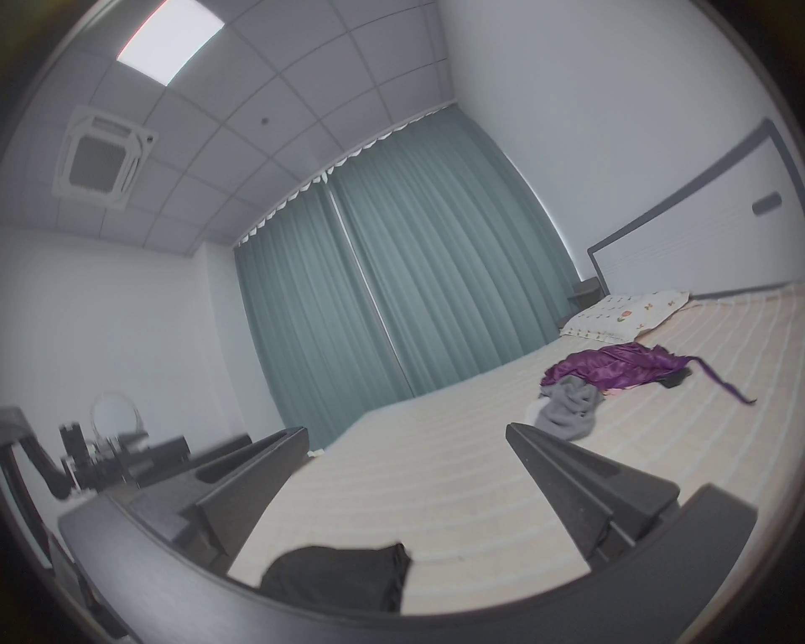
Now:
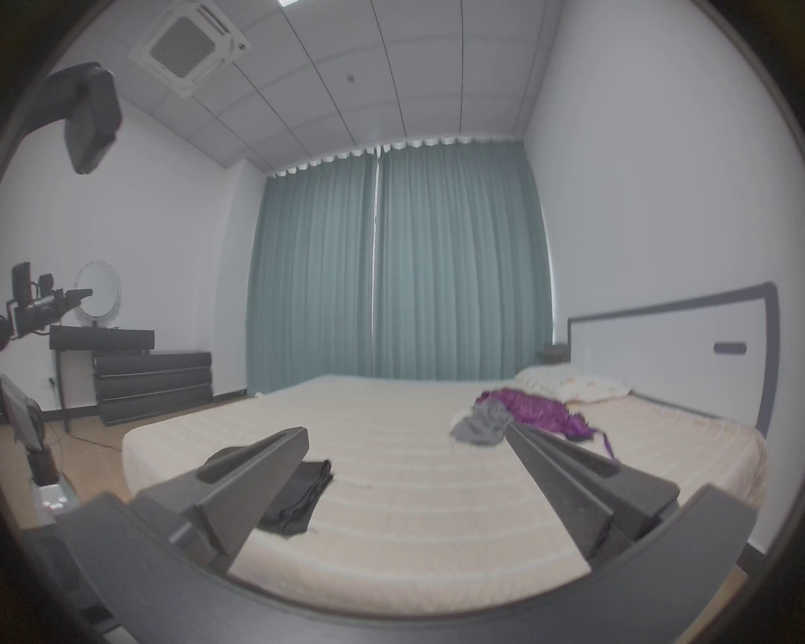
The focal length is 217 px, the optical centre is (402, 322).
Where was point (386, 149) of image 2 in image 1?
[330, 171]
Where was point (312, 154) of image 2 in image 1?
[264, 208]
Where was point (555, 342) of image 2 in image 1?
[583, 279]
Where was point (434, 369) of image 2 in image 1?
[474, 362]
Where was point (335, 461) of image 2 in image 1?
[407, 535]
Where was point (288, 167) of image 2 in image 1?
[248, 230]
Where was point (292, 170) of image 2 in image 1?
[253, 231]
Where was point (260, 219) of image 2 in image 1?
[244, 289]
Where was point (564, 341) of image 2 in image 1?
[593, 275]
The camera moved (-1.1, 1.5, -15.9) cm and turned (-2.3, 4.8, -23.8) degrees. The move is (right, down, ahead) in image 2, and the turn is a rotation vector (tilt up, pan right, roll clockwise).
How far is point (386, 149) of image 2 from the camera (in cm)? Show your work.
Match in image 1: (330, 171)
Lens distortion: too large to triangulate
Depth ≈ 209.6 cm
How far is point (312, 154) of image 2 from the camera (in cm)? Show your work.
Match in image 1: (264, 208)
Lens distortion: too large to triangulate
Depth ≈ 215.5 cm
